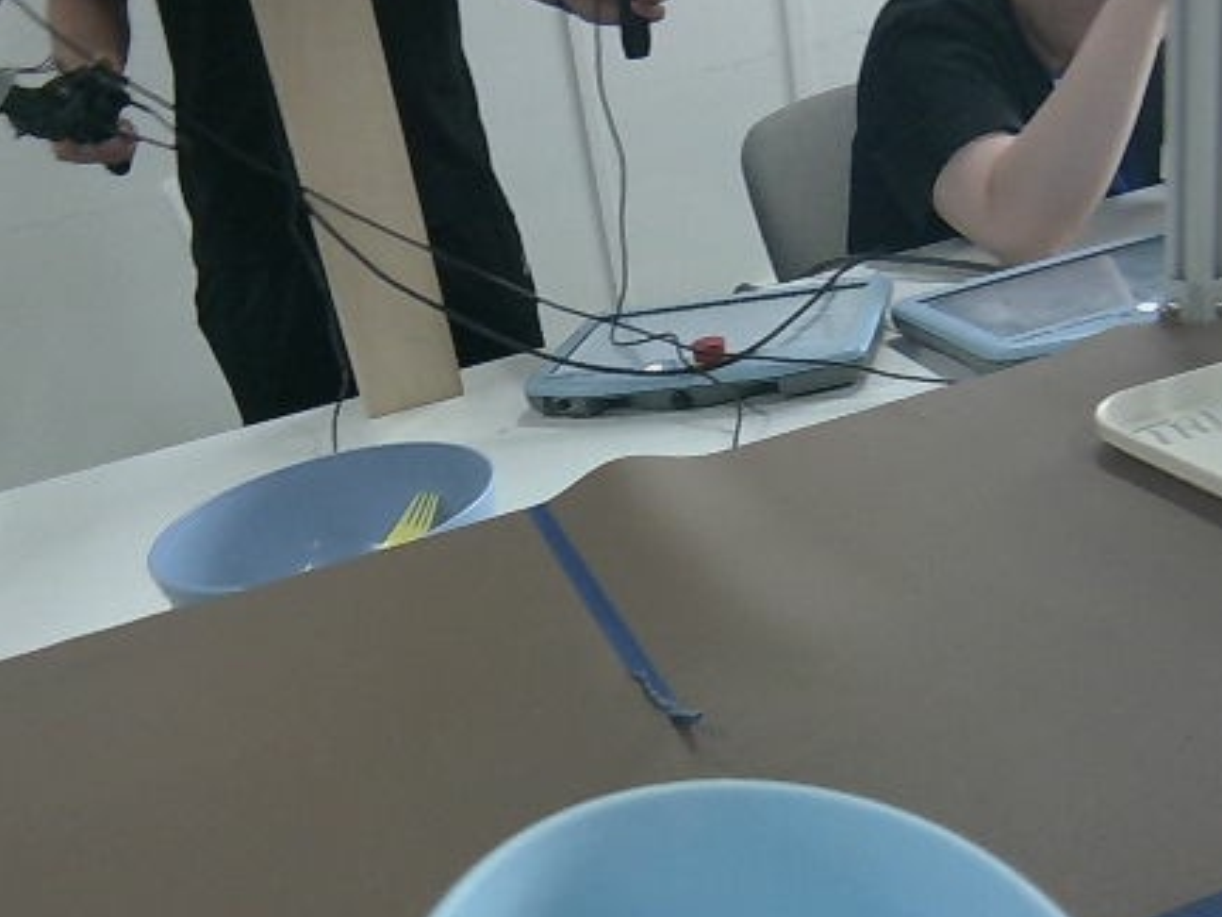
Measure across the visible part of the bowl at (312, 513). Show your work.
True span: about 19.7 cm
Edges: (147, 564), (489, 462)
Span in pixels = sqrt((489 - 147)^2 + (564 - 462)^2) = 357 px
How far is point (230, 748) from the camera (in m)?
0.50
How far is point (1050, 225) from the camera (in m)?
1.20
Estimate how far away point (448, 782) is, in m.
0.45
